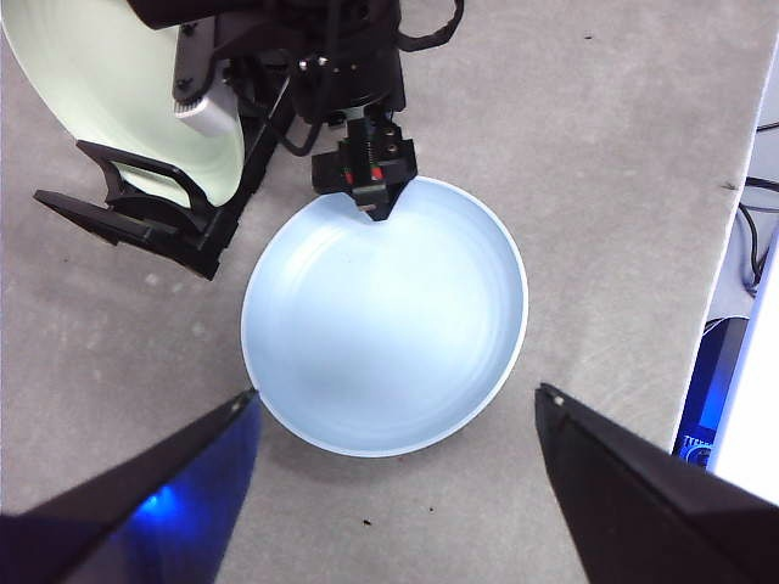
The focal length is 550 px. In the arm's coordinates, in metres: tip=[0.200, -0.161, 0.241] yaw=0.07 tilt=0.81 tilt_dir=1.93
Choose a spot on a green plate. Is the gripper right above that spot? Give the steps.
Green plate: pixel (110, 90)
Spot straight below the gripper: (511, 482)
Gap right in the picture ≈ -0.270 m
Gap up in the picture ≈ 0.289 m
Picture right, in the arm's axes = (cos(yaw), sin(yaw)) = (cos(0.07), sin(0.07)) = (0.998, 0.070)
Picture up, in the arm's axes = (-sin(yaw), cos(yaw)) = (-0.070, 0.998)
Move = gap right · picture right + gap up · picture up = -0.270 · (0.998, 0.070) + 0.289 · (-0.070, 0.998) = (-0.290, 0.270) m
Target = tip + move = (0.200, -0.161) + (-0.290, 0.270) = (-0.090, 0.109) m
Length of the move = √((-0.290)² + 0.270²) = 0.396 m
Lined up (within 0.02 m)? 0.396 ≥ 0.02, so no
